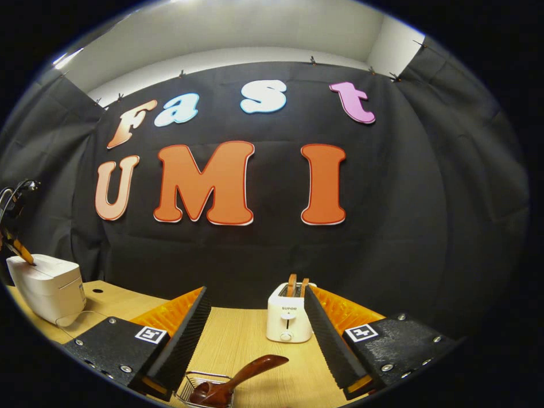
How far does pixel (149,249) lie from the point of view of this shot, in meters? It's 0.570 m away.
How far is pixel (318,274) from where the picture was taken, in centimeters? 58.0 cm, roughly.
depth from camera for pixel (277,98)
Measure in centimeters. I'd say 63.8 cm.
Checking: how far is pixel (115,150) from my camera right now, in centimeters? Roughly 62.8 cm.
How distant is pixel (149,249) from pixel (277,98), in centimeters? My estimate is 85.9 cm.
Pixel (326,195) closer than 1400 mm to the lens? Yes.
